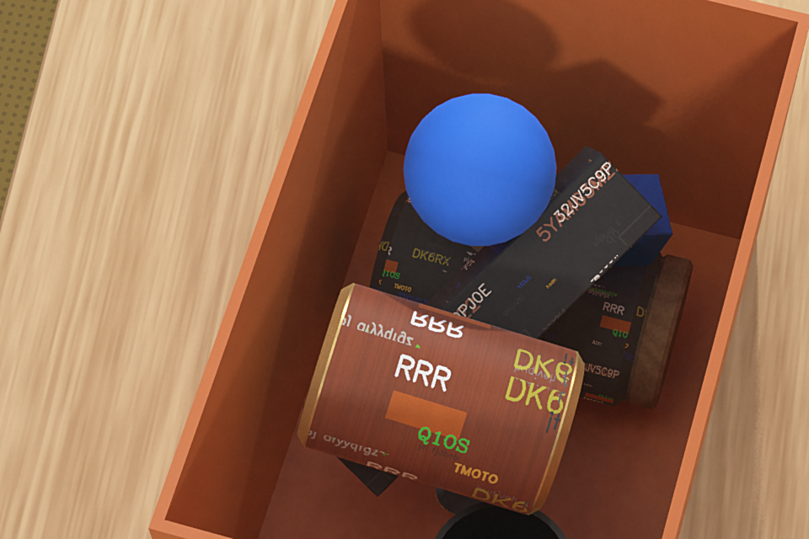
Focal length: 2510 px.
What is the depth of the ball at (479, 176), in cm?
108.0
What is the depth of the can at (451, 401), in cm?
105.8
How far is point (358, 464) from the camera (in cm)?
111.2
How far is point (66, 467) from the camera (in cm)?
123.6
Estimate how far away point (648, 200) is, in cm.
116.6
